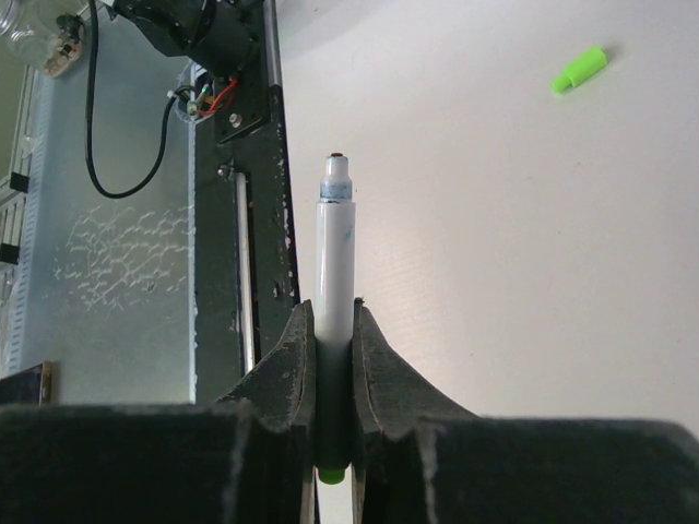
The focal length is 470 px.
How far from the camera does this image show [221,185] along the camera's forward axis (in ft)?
1.579

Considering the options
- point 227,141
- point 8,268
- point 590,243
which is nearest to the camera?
point 590,243

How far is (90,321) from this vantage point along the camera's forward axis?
1.801ft

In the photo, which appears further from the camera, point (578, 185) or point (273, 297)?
point (273, 297)

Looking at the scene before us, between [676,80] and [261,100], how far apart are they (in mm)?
347

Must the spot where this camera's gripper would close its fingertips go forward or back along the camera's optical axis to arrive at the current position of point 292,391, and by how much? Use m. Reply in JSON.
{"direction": "back", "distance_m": 0.067}

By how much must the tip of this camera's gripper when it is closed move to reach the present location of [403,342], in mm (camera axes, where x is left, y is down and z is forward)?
(-43, 41, 190)

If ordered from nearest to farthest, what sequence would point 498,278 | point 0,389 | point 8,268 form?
point 498,278 → point 0,389 → point 8,268

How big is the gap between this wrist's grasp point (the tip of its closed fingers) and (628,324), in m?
0.205

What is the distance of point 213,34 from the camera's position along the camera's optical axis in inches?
18.03

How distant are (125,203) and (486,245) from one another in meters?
0.449

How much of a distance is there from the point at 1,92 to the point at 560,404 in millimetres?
1743

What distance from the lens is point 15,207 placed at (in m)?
0.731

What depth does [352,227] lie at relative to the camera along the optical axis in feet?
0.351

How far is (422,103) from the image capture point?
382mm

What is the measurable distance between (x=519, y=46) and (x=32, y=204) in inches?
28.18

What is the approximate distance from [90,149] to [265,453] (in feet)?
2.004

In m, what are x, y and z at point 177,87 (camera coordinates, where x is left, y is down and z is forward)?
(0.212, -0.214, 0.572)

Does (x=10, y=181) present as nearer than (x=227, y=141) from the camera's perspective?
No

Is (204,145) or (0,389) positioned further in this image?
(0,389)

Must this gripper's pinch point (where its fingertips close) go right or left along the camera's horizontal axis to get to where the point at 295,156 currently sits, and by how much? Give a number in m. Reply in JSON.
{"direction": "left", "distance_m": 0.047}

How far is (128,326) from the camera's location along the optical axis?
0.508 m

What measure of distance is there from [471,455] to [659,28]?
0.367 m

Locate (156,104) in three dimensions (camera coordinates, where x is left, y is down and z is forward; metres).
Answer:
(0.245, -0.200, 0.590)

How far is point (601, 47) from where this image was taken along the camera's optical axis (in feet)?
1.043

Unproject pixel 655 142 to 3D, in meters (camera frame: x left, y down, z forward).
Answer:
(-0.186, -0.072, 0.286)

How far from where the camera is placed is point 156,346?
474mm
